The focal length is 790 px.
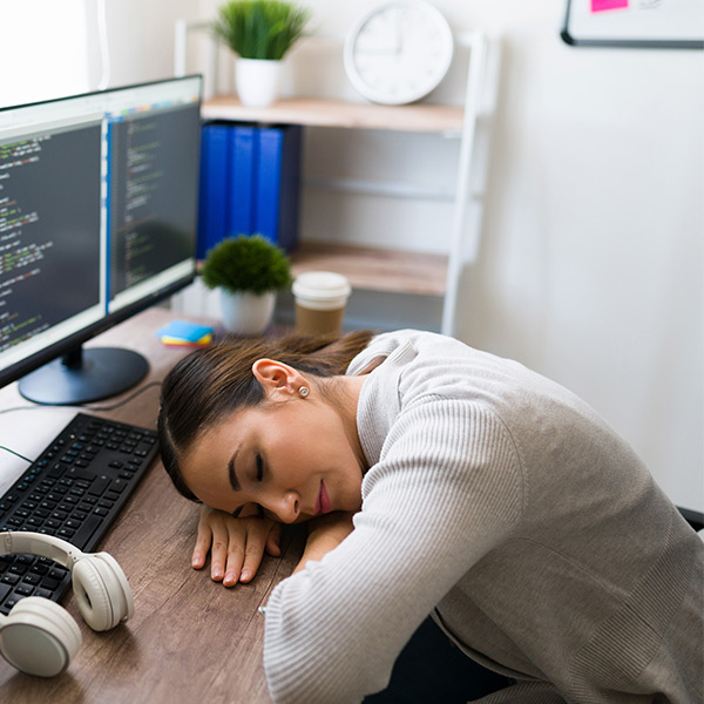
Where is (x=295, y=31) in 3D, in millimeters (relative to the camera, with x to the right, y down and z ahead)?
(-142, -798, 1963)

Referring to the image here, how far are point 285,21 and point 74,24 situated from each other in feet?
1.64

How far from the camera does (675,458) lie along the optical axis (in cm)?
231

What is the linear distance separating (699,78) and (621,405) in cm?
91

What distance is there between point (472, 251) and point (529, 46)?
0.56 metres

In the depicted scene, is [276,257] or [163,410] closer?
[163,410]

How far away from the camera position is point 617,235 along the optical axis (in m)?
2.18

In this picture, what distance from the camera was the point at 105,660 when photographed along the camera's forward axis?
77 cm

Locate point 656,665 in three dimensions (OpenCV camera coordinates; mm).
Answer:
(344, 355, 892)

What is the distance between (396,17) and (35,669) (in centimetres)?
173

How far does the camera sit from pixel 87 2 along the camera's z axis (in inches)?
67.4

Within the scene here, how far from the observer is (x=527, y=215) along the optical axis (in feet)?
7.23

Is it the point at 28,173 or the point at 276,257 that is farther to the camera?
the point at 276,257

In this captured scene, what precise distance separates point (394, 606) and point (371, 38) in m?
1.64

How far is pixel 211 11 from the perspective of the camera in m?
2.19

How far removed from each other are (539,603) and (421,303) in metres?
1.51

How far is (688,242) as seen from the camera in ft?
7.04

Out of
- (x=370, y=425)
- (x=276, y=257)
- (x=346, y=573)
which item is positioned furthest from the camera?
(x=276, y=257)

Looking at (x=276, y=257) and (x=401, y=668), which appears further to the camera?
(x=276, y=257)

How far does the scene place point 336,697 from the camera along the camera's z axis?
0.71 m

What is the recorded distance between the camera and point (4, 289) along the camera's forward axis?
1.08 metres

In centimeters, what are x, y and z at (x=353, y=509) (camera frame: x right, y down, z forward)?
(0, 20, 99)

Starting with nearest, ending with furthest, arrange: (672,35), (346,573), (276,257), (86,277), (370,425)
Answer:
(346,573) → (370,425) → (86,277) → (276,257) → (672,35)
